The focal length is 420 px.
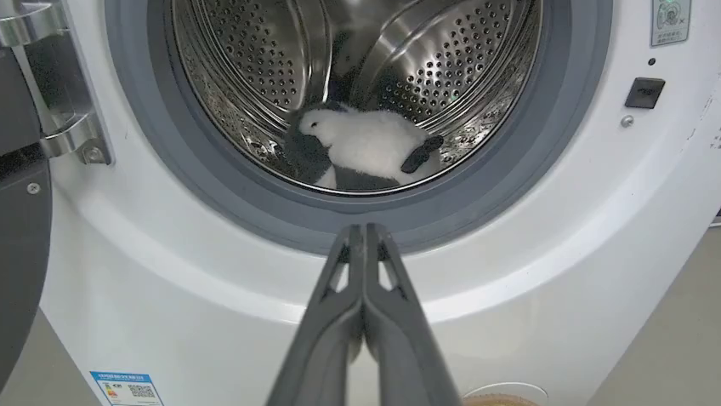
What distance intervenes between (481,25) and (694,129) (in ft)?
1.375

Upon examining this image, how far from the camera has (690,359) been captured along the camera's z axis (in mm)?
664

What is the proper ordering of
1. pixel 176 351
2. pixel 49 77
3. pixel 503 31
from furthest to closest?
pixel 503 31, pixel 176 351, pixel 49 77

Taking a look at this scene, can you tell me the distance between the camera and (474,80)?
676 mm

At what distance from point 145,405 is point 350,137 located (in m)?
0.425

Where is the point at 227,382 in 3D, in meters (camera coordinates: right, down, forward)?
(-0.156, 0.209, 0.475)

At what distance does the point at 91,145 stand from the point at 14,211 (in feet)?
0.243

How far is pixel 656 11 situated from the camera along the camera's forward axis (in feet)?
0.861

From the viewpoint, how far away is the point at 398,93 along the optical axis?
0.699m

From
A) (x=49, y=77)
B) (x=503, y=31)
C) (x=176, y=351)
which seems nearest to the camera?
(x=49, y=77)

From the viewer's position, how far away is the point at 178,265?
15.21 inches

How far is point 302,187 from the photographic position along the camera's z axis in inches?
17.54

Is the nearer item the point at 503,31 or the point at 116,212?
the point at 116,212

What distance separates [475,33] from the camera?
0.646 meters

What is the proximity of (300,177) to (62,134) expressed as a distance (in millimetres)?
259

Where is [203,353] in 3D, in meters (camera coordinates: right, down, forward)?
(-0.171, 0.163, 0.442)

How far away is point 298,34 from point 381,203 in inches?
13.94

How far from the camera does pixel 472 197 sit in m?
0.359

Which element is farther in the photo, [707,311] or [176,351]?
[707,311]

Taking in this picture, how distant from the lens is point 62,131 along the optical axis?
0.947ft

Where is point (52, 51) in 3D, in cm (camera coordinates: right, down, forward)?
(-20.8, -10.2, 27.8)

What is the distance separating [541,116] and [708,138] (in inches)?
4.75

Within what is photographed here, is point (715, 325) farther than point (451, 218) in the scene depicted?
Yes
